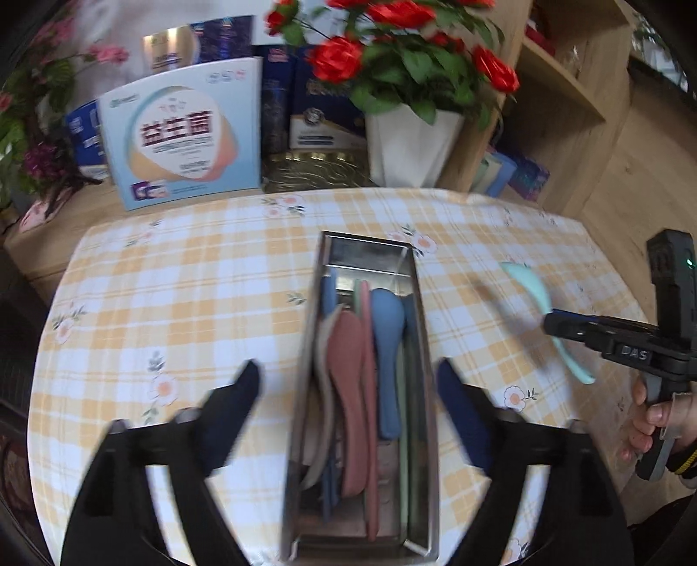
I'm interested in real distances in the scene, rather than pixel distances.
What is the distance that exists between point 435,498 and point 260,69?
515 mm

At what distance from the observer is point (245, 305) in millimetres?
249

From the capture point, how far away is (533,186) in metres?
0.596

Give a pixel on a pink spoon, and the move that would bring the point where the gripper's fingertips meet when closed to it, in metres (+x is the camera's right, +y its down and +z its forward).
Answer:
(349, 370), offset (0.002, 0.028, 0.071)

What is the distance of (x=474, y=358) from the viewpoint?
0.804ft

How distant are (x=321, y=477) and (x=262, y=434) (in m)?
0.055

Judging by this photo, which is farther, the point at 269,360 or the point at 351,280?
the point at 351,280

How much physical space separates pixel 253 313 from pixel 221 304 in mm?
36

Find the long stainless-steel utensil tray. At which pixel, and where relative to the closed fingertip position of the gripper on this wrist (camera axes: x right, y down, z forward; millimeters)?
(421, 348), offset (58, 12, 69)

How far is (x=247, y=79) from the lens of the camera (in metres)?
0.283

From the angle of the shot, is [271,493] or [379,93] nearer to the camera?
[271,493]

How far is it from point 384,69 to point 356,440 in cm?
38.5

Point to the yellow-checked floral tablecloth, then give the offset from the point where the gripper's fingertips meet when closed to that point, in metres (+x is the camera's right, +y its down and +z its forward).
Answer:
(196, 283), offset (-0.161, -0.041, 0.126)

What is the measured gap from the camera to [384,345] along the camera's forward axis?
0.740ft

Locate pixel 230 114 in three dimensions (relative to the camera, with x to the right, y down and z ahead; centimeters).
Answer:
(-17.7, -26.7, 31.8)

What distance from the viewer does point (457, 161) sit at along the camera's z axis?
1.392ft

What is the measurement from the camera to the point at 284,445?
0.568 feet

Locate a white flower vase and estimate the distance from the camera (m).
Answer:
[410, 143], 0.364 m

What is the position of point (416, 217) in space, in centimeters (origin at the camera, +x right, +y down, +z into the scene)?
(10.7, -10.9, 39.0)

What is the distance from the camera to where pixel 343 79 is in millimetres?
255

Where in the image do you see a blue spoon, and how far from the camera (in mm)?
(386, 348), 224 mm

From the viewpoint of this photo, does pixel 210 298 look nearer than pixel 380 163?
Yes

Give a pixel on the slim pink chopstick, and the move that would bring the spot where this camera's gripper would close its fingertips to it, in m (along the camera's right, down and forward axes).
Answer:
(370, 392), offset (0.019, 0.044, 0.065)
